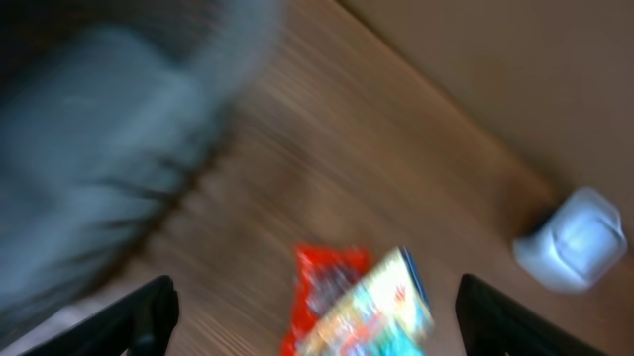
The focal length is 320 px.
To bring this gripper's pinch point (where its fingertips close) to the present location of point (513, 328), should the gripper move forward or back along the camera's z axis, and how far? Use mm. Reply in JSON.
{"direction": "back", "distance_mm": 28}

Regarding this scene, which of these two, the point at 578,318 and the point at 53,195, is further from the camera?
the point at 578,318

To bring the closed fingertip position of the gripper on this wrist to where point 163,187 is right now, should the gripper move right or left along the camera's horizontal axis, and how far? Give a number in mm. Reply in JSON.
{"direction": "left", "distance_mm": 180}

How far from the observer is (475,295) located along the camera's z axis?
3.29 inches

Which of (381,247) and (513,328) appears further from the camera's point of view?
(381,247)

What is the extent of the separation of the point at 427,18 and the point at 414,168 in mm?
226

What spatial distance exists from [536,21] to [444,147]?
8.44 inches

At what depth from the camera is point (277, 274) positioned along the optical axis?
1.498 ft

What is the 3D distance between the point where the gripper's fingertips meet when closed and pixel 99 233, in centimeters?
28.7

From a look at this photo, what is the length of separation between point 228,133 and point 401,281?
32.7 cm

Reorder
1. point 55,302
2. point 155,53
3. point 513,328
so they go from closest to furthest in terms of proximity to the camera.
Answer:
point 513,328 < point 55,302 < point 155,53

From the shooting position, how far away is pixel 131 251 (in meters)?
0.426

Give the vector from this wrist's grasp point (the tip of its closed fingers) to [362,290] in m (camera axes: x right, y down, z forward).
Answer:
(0.061, 0.117, 0.337)

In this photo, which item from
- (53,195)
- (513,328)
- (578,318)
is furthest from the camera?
(578,318)

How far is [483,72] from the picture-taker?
486 mm

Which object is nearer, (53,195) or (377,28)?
(53,195)

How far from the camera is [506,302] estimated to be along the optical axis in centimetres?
7.4

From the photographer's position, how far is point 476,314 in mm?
83

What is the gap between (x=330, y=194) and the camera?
489 mm

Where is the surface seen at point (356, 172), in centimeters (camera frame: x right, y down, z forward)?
(6.0, -1.0, 50.2)

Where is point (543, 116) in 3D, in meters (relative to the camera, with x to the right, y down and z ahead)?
(0.340, -0.094, 0.480)

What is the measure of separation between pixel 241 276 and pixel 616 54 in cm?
52.6

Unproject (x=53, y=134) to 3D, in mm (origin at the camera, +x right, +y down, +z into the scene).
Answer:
(-333, -55, 401)

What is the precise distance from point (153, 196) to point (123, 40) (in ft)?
0.773

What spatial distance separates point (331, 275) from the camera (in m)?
0.469

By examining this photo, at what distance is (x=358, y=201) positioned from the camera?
0.495 meters

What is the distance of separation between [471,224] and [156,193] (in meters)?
0.467
